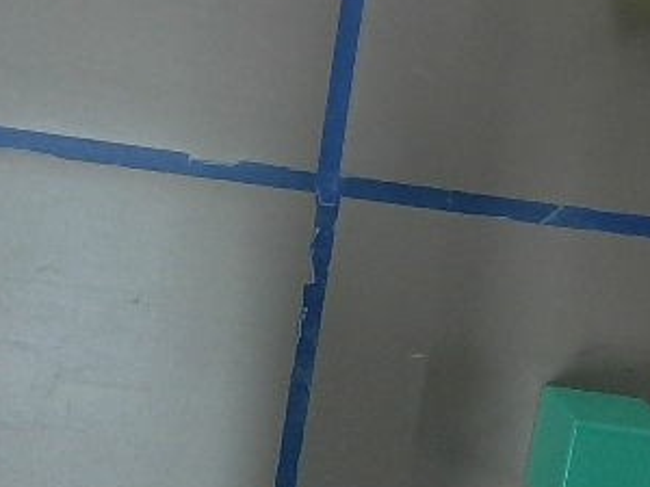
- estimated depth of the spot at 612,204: 46 cm.
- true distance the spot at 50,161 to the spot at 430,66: 17 cm.
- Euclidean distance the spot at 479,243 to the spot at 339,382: 9 cm.
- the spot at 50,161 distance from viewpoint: 44 cm.
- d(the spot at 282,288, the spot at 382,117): 9 cm.
